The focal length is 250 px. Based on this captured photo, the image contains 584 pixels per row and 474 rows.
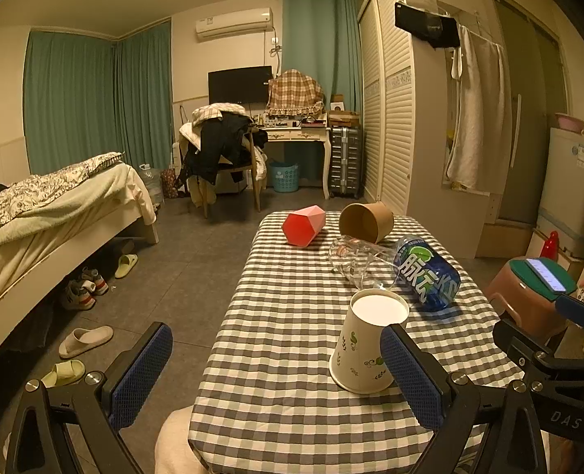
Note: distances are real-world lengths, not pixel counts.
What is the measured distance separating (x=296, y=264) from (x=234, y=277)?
917 mm

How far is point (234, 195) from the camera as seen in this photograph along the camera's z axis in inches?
102.60

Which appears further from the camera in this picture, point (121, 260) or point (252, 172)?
point (252, 172)

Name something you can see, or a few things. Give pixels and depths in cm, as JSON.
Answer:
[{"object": "white paper cup", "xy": [367, 343], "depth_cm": 18.3}, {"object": "table", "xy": [285, 414], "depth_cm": 17.9}]

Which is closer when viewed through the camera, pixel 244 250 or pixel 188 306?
pixel 188 306

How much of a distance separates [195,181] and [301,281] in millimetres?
1923

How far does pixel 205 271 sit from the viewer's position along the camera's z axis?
4.294ft

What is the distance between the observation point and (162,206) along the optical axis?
2426 mm

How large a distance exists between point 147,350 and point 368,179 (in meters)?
2.536

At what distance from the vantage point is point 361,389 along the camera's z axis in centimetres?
19.4

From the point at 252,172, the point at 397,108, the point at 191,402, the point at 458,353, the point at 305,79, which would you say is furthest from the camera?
the point at 305,79

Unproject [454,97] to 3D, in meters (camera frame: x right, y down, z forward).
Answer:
(0.907, -0.783, 1.021)

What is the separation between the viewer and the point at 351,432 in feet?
0.518

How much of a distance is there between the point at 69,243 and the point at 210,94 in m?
2.354

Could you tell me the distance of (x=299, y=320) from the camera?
0.973 ft

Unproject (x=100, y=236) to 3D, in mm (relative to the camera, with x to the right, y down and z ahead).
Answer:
(-1014, -22, 1060)

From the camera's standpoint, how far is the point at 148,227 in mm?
1551

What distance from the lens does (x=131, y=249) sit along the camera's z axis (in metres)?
1.524
